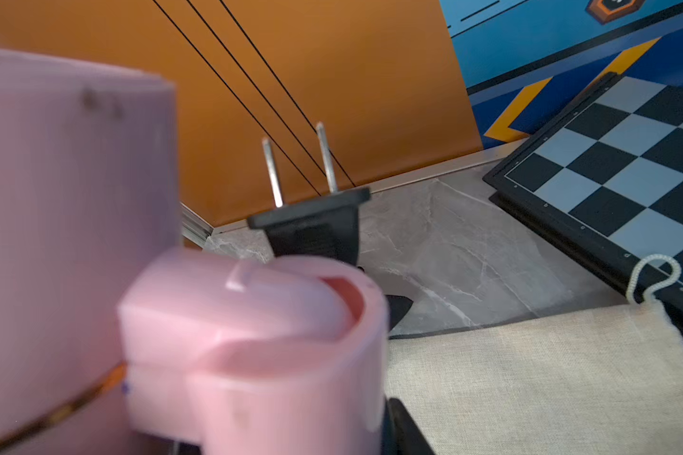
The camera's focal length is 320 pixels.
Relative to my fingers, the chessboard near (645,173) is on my right.
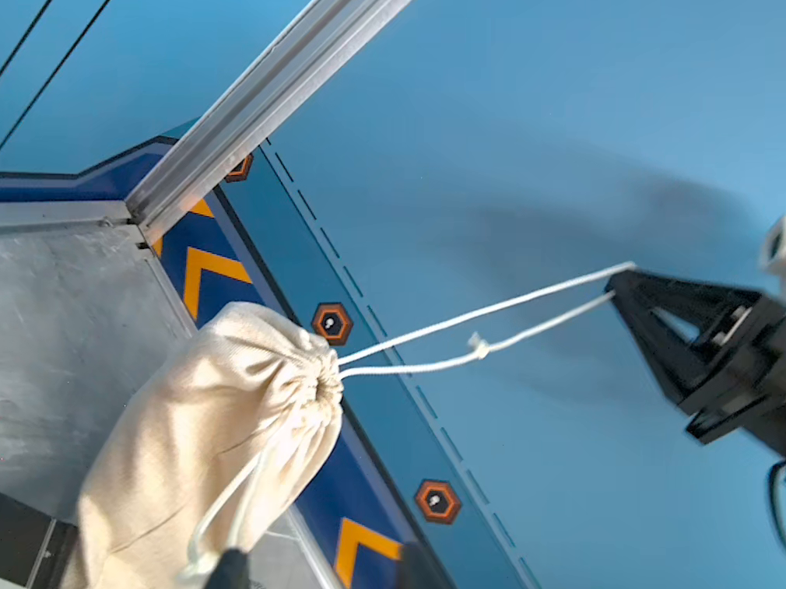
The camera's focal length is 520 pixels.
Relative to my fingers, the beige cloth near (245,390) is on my left.
